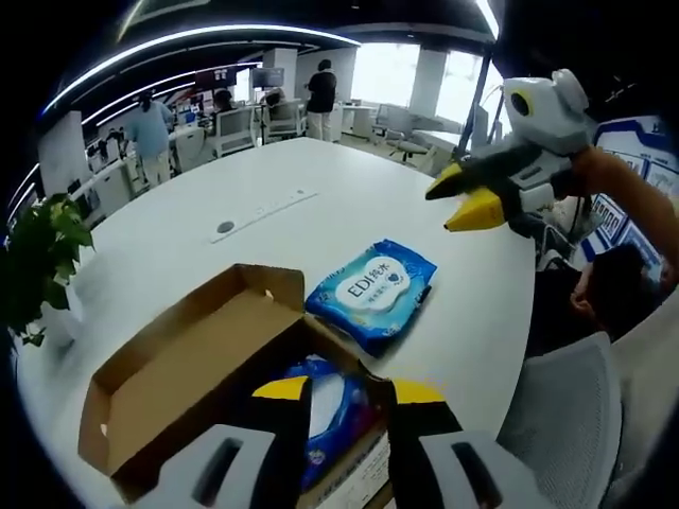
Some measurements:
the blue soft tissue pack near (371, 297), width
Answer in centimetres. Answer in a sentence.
The blue soft tissue pack near (371, 297) has a width of 11.4 centimetres.
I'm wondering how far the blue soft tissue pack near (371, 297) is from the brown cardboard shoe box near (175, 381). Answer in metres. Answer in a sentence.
The blue soft tissue pack near (371, 297) lies at a distance from the brown cardboard shoe box near (175, 381) of about 0.243 metres.
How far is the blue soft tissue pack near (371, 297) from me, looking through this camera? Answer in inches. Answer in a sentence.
The range from the camera to the blue soft tissue pack near (371, 297) is 10.7 inches.
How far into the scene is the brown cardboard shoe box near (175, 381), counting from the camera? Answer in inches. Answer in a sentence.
The brown cardboard shoe box near (175, 381) has a depth from the camera of 5.8 inches.
